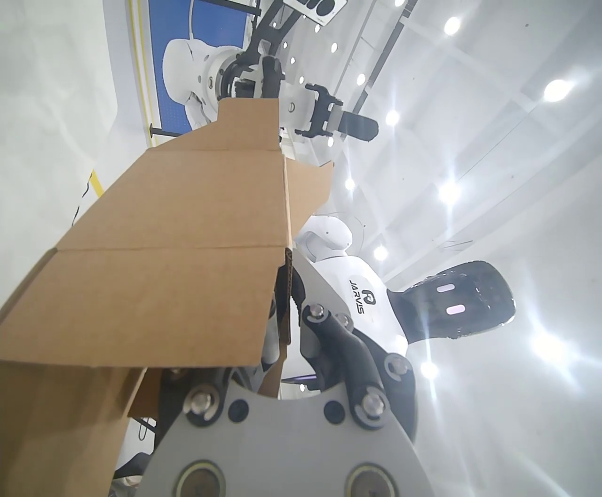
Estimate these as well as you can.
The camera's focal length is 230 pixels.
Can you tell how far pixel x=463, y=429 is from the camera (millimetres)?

About 3250 mm

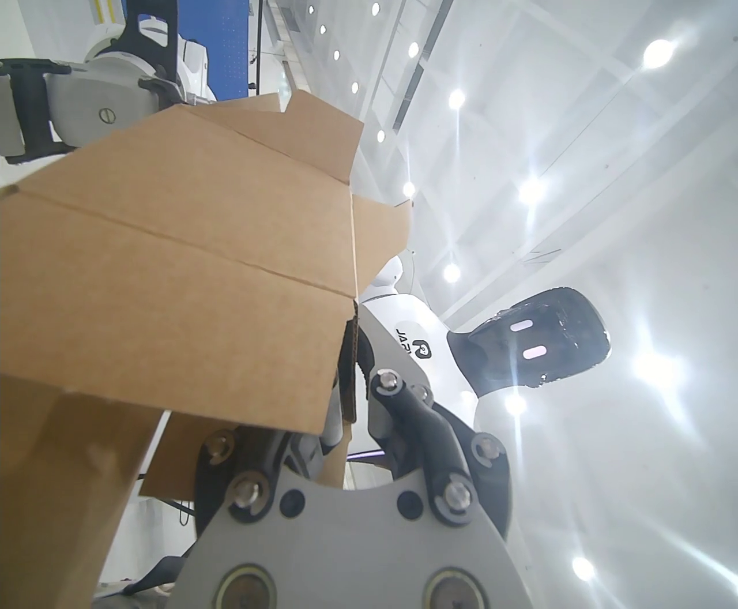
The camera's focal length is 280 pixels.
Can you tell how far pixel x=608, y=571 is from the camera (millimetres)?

About 2575 mm

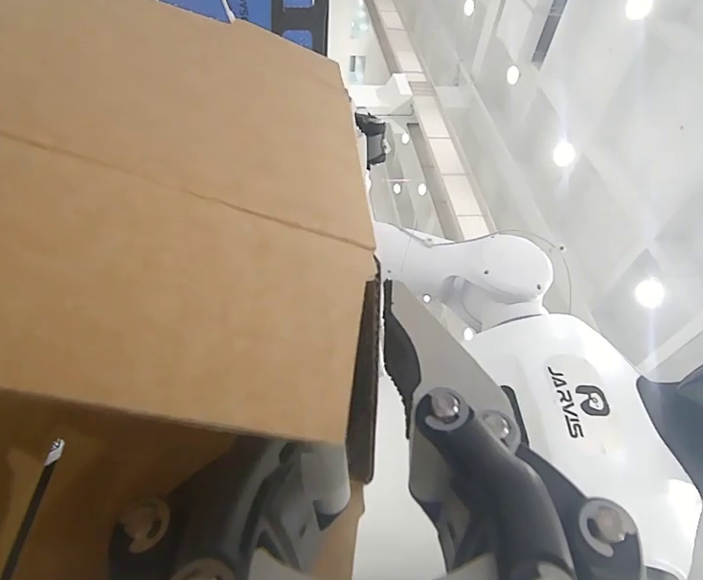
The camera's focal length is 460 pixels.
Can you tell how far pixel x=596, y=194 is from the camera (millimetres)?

About 4954 mm

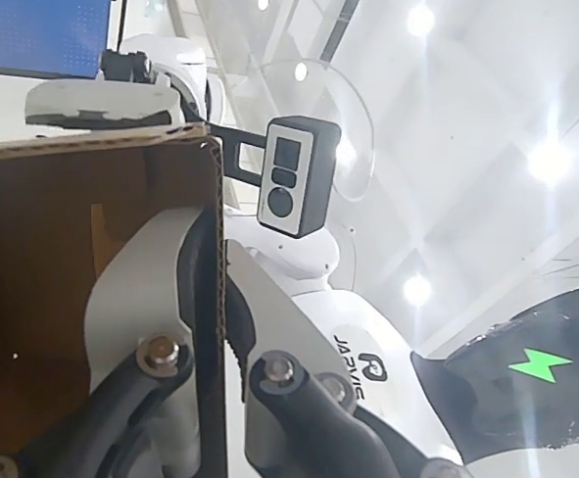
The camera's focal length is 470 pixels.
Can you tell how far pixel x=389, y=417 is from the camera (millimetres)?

About 471 mm

